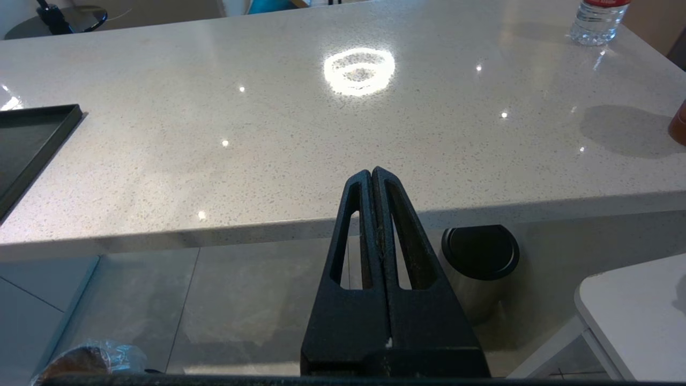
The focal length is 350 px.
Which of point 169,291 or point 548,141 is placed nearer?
point 548,141

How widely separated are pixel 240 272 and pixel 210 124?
864 mm

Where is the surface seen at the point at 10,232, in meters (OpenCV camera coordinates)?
(-0.398, 0.041, 0.404)

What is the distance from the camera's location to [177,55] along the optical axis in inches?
26.07

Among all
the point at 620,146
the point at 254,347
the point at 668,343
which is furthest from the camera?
the point at 254,347

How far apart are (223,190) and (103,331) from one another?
110.0 cm

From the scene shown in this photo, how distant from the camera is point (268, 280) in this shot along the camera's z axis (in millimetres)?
1230

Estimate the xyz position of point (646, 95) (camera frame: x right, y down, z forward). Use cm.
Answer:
(41.2, -14.1, 46.8)

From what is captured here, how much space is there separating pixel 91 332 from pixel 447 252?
3.937ft

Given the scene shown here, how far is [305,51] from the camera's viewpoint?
62.9cm

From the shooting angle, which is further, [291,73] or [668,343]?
[291,73]

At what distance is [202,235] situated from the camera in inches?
15.44

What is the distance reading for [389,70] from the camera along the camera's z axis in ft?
1.842

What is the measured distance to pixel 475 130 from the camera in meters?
0.453

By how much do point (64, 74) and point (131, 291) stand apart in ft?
2.826

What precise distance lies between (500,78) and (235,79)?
0.431m

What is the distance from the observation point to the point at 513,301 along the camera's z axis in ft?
3.362

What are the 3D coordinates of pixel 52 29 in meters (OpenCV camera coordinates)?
(-1.261, -0.724, 1.457)

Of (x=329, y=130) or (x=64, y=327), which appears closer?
(x=329, y=130)

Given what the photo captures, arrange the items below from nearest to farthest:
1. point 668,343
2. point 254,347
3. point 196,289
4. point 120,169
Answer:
point 668,343
point 120,169
point 254,347
point 196,289

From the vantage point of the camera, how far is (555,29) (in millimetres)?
602

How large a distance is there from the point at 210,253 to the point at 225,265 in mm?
91

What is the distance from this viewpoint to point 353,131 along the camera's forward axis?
18.54 inches
